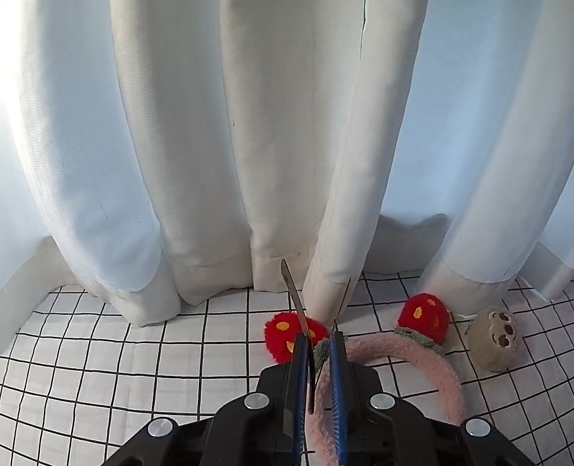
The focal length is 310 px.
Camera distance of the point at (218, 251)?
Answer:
296 millimetres
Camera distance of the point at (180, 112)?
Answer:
195 millimetres
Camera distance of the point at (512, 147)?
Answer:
192 millimetres
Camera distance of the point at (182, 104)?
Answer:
193 millimetres
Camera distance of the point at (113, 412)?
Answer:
229 millimetres
